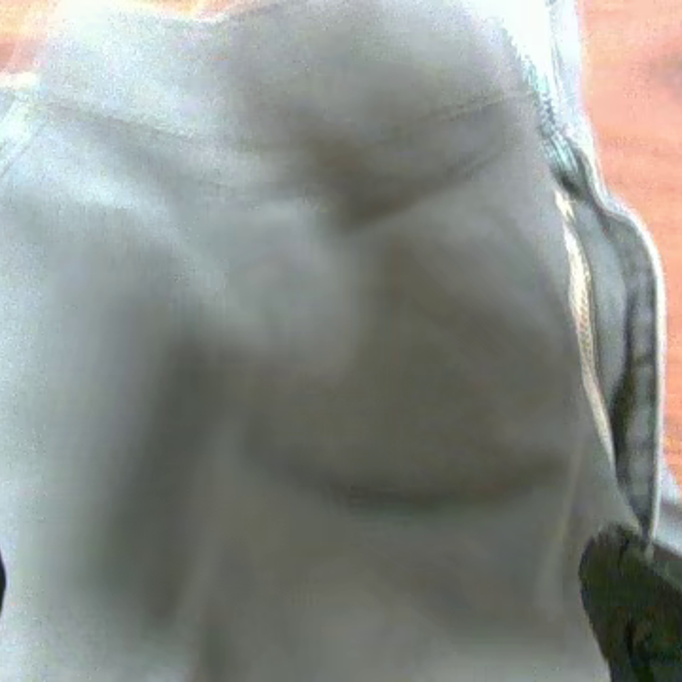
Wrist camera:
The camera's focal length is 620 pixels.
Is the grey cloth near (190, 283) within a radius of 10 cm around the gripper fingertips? Nope.
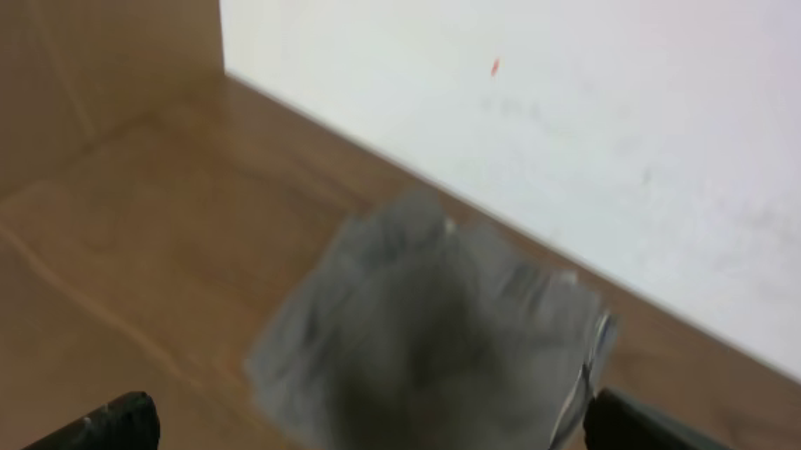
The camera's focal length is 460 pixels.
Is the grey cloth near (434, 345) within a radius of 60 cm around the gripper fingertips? Yep.
